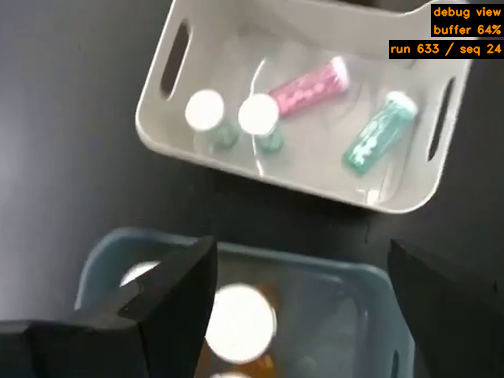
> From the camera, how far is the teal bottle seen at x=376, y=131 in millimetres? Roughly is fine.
Around 257 millimeters
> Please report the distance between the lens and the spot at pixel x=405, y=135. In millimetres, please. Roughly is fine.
Around 260 millimeters
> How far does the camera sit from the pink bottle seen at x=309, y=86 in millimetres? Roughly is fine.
Around 270 millimeters
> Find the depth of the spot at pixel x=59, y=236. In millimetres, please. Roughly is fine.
Around 320 millimeters
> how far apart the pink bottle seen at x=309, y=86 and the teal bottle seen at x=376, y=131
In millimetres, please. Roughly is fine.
Around 63 millimeters
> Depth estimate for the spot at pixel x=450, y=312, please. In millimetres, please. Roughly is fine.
Around 72 millimeters
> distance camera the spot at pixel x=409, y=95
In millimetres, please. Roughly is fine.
Around 266 millimeters
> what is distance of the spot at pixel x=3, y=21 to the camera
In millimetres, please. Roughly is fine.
Around 366 millimeters
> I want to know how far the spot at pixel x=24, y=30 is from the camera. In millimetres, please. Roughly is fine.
Around 359 millimeters
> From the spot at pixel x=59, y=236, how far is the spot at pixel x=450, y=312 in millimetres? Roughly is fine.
Around 332 millimeters
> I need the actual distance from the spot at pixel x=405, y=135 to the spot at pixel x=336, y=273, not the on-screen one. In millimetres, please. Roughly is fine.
Around 121 millimeters
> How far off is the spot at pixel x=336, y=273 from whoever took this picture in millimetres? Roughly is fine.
Around 255 millimeters
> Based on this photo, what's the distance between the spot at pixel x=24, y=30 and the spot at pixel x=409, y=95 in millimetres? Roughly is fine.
Around 380 millimeters
